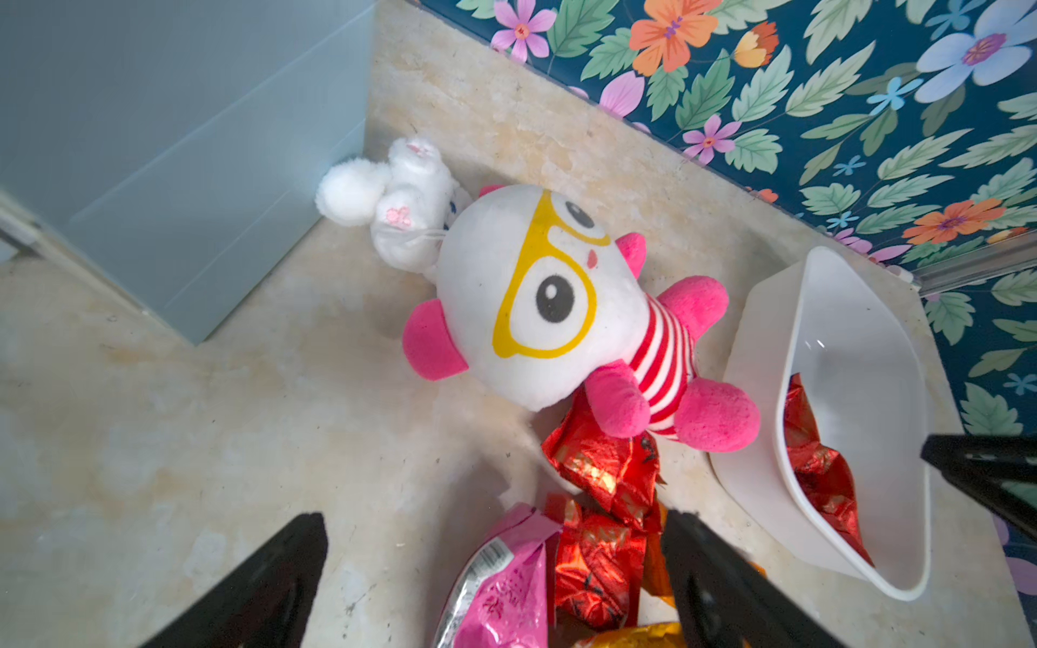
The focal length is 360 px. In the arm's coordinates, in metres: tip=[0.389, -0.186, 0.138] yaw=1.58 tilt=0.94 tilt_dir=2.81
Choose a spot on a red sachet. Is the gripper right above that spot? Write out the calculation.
Red sachet: at (819, 464)
Where the gripper would land: (413, 508)
Error right in the image ≈ 0.307 m
Error up in the image ≈ 0.023 m
Image right, in the arm's axes = (cos(yaw), sin(yaw)) = (cos(1.58), sin(1.58)) = (-0.009, 1.000)
Image up, in the arm's axes = (-sin(yaw), cos(yaw)) = (-1.000, -0.009)
Move = error right × image right + error up × image up = 0.307 × (-0.009, 1.000) + 0.023 × (-1.000, -0.009) = (-0.026, 0.307) m
New position = tip + move = (0.389, -0.186) + (-0.026, 0.307) = (0.363, 0.121) m
Distance to move = √((-0.026)² + 0.307²) = 0.308 m
Lined up (within 0.02 m)? 0.308 ≥ 0.02, so no
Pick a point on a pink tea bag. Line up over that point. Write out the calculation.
Pink tea bag: at (495, 611)
Where the gripper would land: (413, 508)
Error right in the image ≈ 0.035 m
Error up in the image ≈ -0.040 m
Image right, in the arm's axes = (cos(yaw), sin(yaw)) = (cos(1.58), sin(1.58)) = (-0.009, 1.000)
Image up, in the arm's axes = (-sin(yaw), cos(yaw)) = (-1.000, -0.009)
Move = error right × image right + error up × image up = 0.035 × (-0.009, 1.000) + (-0.040) × (-1.000, -0.009) = (0.040, 0.035) m
New position = tip + move = (0.389, -0.186) + (0.040, 0.035) = (0.429, -0.151) m
Distance to move = √(0.040² + 0.035²) = 0.053 m
Lined up before the move (within 0.02 m)? 0.053 ≥ 0.02, so no
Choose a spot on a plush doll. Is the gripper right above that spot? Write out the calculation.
Plush doll: at (541, 316)
Where the gripper would land: (413, 508)
Error right in the image ≈ 0.036 m
Error up in the image ≈ 0.079 m
Image right, in the arm's axes = (cos(yaw), sin(yaw)) = (cos(1.58), sin(1.58)) = (-0.009, 1.000)
Image up, in the arm's axes = (-sin(yaw), cos(yaw)) = (-1.000, -0.009)
Move = error right × image right + error up × image up = 0.036 × (-0.009, 1.000) + 0.079 × (-1.000, -0.009) = (-0.079, 0.035) m
New position = tip + move = (0.389, -0.186) + (-0.079, 0.035) = (0.310, -0.151) m
Distance to move = √((-0.079)² + 0.035²) = 0.086 m
Lined up (within 0.02 m)? 0.086 ≥ 0.02, so no
